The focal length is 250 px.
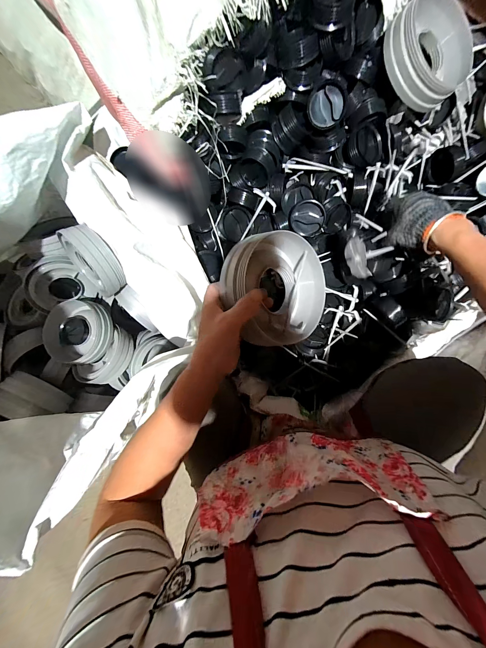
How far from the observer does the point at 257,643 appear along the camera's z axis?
0.144m

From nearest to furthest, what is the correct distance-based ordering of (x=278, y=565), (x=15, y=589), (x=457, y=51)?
(x=278, y=565), (x=457, y=51), (x=15, y=589)

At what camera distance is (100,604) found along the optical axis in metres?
0.190

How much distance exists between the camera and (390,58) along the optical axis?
0.433 meters

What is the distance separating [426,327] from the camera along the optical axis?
523 millimetres

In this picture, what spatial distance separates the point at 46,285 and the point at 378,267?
76.1 centimetres

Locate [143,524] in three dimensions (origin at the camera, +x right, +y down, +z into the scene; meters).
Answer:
(-0.099, 0.200, 0.249)

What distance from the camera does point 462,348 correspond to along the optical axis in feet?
1.721

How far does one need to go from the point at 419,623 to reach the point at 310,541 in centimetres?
7.5

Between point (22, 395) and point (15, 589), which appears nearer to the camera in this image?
point (22, 395)

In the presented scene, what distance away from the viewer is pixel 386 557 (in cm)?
17.2

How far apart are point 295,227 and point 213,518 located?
49.3cm

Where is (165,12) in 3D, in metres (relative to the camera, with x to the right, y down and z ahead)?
(-0.111, -0.447, 0.358)

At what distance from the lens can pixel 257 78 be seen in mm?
442

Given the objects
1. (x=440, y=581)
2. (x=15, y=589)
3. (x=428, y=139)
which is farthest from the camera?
(x=15, y=589)

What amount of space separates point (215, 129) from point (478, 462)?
675mm

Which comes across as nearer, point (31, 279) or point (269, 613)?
point (269, 613)

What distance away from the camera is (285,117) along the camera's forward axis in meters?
0.471

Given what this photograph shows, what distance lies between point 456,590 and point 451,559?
20 millimetres

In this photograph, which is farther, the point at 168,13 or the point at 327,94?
the point at 327,94

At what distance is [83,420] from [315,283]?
0.584 m

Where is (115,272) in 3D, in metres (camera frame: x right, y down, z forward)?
(-0.275, -0.111, 0.538)

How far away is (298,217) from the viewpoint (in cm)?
49.5
